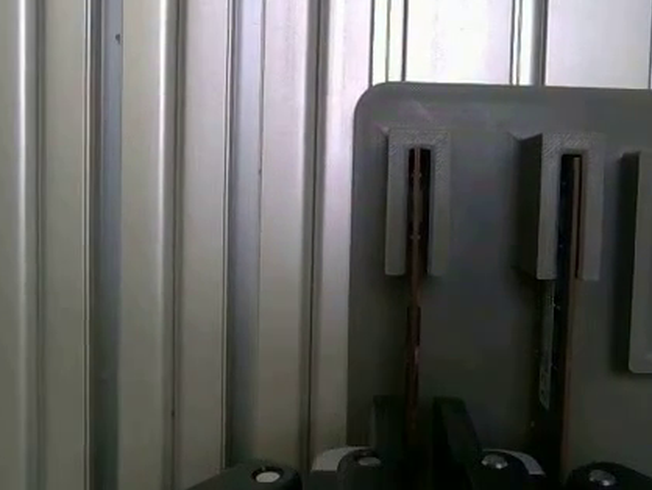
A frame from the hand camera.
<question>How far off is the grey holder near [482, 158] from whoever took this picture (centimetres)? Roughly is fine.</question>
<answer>It's about 16 centimetres away.</answer>
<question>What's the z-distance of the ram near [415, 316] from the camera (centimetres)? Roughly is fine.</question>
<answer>I'd estimate 16 centimetres.</answer>
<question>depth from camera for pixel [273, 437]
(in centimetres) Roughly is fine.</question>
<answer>Close to 18 centimetres.</answer>
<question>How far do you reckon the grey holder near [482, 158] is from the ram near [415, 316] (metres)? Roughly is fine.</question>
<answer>About 0.05 metres apart.</answer>
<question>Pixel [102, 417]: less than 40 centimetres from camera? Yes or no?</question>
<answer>Yes.</answer>
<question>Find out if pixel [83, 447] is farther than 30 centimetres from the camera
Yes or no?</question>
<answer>No.</answer>
